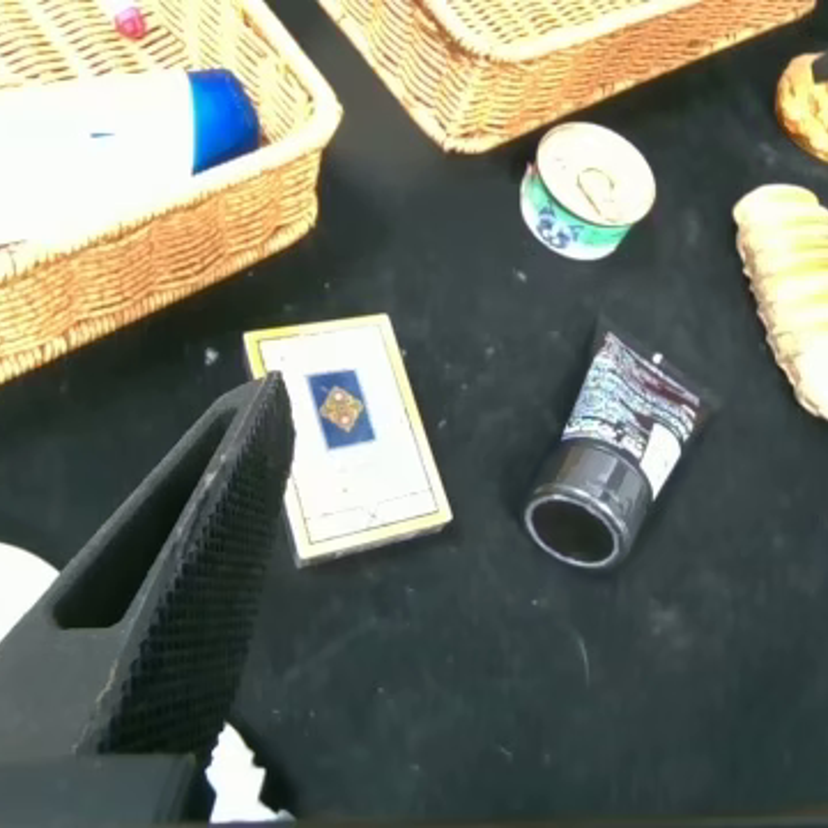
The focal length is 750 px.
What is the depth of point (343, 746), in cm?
26.2
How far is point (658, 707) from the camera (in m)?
0.304
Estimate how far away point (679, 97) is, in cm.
47.9
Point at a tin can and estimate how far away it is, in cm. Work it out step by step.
Pixel: (589, 187)
Opposite edges: (557, 251), (616, 134)
Size in pixels = sqrt((616 - 557)**2 + (251 - 134)**2) = 131 px
Actual size ~ 7.0 cm
Depth = focal length * actual size / size in pixels = 750 * 7.0 / 131 = 40.1 cm
